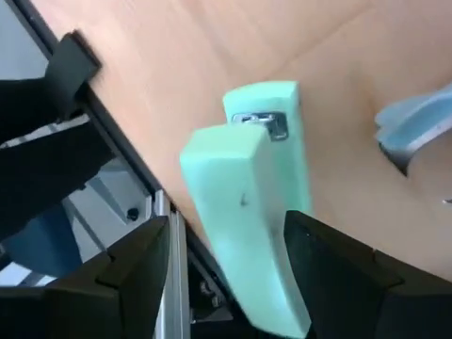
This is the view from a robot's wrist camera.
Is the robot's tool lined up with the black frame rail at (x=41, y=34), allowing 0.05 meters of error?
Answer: no
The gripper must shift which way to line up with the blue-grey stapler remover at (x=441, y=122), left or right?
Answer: right
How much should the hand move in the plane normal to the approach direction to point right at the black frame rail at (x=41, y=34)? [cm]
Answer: 10.7 centimeters to the left, 6.9 centimeters up
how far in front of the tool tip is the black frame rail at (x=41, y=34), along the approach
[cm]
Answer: 11.1 centimeters
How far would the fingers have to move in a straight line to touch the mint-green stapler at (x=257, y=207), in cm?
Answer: 1.3 centimeters
